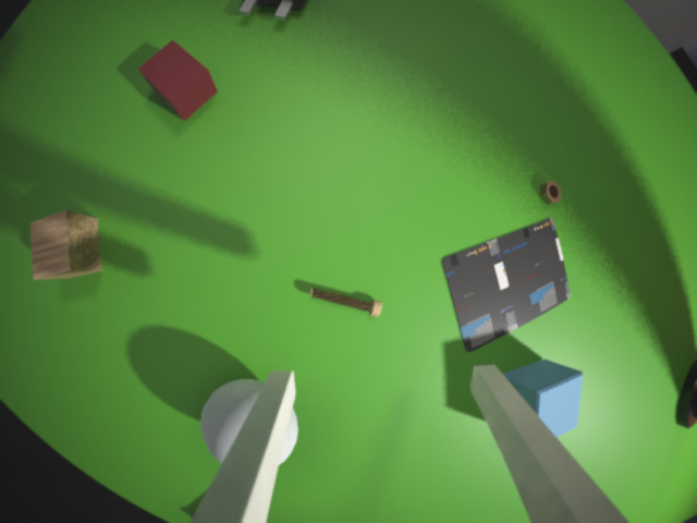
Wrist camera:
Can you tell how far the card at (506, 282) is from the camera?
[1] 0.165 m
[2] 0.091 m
1
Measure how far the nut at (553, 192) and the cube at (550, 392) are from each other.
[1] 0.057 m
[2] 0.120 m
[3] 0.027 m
2
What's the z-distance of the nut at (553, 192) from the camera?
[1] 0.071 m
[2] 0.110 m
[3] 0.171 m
3
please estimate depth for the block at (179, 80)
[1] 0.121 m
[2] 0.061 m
1
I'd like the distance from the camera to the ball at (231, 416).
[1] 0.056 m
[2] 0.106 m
2
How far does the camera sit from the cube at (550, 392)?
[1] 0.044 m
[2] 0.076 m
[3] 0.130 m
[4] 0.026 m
3
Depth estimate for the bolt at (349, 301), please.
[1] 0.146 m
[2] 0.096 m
1
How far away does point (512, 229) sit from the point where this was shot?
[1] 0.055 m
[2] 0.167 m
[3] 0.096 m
2
